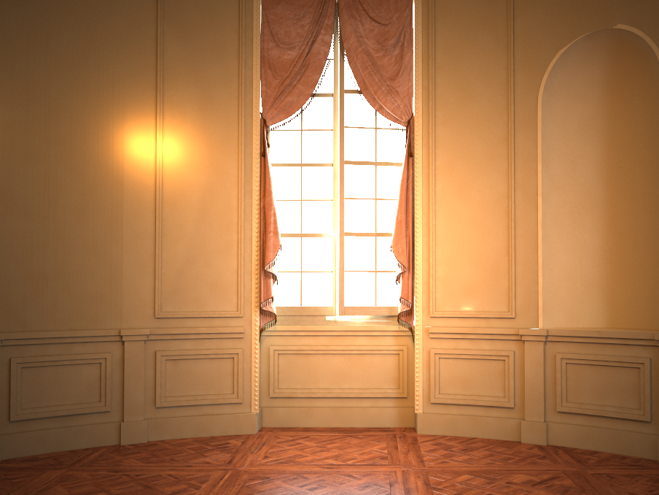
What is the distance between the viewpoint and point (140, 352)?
5.14m

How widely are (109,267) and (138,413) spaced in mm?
1157

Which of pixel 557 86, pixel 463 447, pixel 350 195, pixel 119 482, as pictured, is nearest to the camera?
pixel 119 482

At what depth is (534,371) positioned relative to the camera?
192 inches

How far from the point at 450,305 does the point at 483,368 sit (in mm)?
576

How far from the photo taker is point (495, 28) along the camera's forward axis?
5.28 meters

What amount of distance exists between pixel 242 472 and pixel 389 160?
290 centimetres

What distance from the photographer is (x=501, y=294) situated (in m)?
5.11

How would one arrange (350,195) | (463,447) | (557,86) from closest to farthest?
(463,447) < (557,86) < (350,195)

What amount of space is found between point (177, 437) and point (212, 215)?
71.7 inches

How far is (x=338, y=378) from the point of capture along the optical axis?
563 centimetres

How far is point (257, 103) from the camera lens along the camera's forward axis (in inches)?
219

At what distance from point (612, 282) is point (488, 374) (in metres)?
1.24

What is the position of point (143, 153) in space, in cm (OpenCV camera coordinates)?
(-147, -74, 530)

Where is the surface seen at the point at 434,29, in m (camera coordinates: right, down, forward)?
(0.89, -1.83, 5.48)

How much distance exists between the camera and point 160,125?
17.6ft

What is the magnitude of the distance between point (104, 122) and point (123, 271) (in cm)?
116

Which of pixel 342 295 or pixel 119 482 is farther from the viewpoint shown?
pixel 342 295

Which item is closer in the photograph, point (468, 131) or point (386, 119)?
point (468, 131)

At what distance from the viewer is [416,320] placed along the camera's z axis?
5.35 meters

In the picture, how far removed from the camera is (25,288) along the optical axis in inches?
190

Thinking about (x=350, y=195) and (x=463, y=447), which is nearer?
(x=463, y=447)

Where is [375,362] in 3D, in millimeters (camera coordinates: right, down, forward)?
(399, 1007, 5615)
